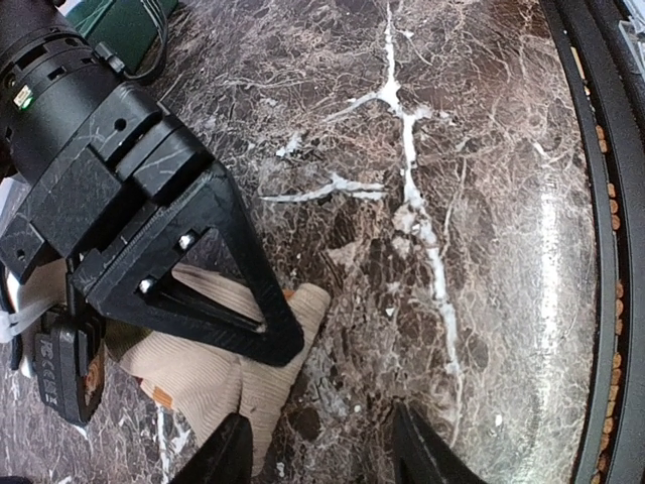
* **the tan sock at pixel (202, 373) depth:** 17 centimetres
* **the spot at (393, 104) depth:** 19 centimetres
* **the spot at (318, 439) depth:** 15 centimetres
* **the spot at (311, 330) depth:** 15 centimetres
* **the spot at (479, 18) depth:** 19 centimetres
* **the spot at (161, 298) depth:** 11 centimetres
